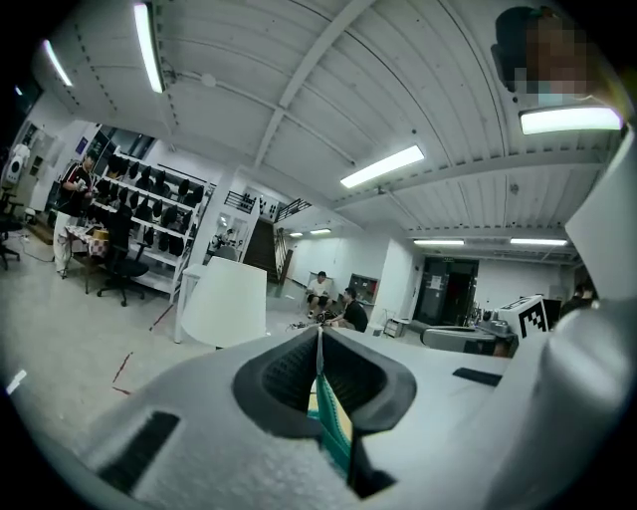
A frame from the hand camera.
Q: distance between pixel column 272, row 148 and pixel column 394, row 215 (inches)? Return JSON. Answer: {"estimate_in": 121.3}
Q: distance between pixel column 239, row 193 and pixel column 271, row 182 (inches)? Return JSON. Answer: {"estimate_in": 250.4}
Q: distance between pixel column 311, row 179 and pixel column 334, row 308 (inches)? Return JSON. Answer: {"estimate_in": 128.9}
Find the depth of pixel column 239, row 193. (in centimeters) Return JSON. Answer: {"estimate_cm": 788.2}
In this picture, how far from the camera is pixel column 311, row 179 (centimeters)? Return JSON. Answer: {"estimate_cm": 309.1}
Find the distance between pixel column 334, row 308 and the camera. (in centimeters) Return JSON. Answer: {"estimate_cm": 392.9}
